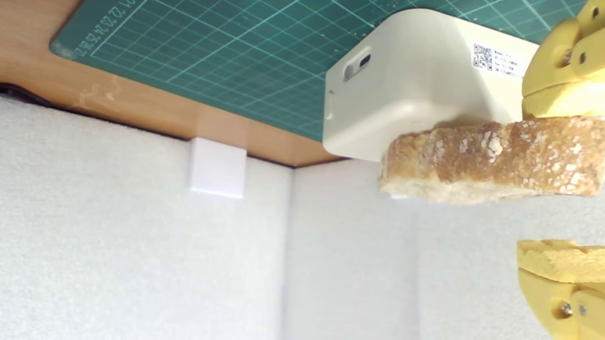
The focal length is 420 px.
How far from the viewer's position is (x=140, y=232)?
1.586 feet

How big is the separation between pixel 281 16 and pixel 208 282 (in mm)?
377

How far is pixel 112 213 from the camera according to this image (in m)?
0.466

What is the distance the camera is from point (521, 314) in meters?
0.381

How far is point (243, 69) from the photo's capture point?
33.4cm

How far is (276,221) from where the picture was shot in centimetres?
62.4

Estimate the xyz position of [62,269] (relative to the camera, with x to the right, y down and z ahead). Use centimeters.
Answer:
(-24.7, 10.3, 42.6)

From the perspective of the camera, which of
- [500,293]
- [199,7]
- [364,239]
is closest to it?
[199,7]

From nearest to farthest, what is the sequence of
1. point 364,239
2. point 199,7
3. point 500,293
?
1. point 199,7
2. point 500,293
3. point 364,239

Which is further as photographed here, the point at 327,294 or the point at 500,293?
the point at 327,294

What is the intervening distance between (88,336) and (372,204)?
0.354 m

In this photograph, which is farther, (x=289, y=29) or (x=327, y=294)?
(x=327, y=294)

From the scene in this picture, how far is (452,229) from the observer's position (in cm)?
44.6

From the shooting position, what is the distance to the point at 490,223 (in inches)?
16.41

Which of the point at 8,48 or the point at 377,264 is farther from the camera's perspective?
the point at 377,264

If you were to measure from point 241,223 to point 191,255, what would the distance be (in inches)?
3.40

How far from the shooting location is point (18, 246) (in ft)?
1.329

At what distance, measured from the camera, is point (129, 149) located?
490mm

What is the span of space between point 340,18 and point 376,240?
12.63 inches

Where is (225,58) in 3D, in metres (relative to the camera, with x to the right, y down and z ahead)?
(-0.058, -0.084, 0.320)

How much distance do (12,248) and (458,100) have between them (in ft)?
1.372

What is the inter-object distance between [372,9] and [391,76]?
0.041 meters

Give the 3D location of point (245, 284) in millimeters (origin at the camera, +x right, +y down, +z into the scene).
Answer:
(-79, 159, 571)
